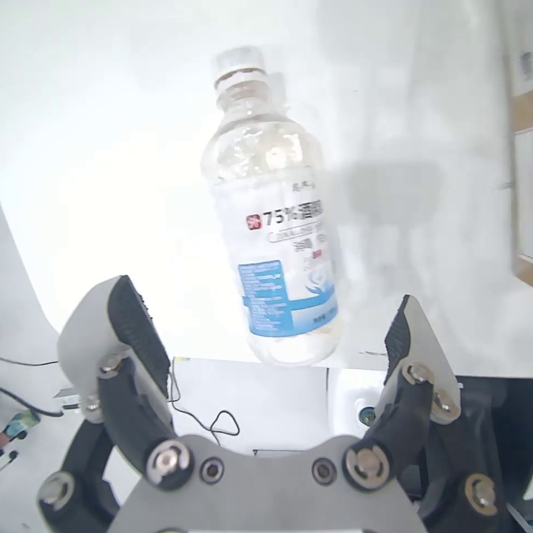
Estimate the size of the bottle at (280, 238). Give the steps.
Real span ≈ 17.7 cm
Endpoints: (229, 50), (314, 362)
Apparent span = sqrt((314 - 229)^2 + (362 - 50)^2) = 323 px
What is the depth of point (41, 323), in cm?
120.3
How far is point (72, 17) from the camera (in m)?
0.17
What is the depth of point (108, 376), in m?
0.08
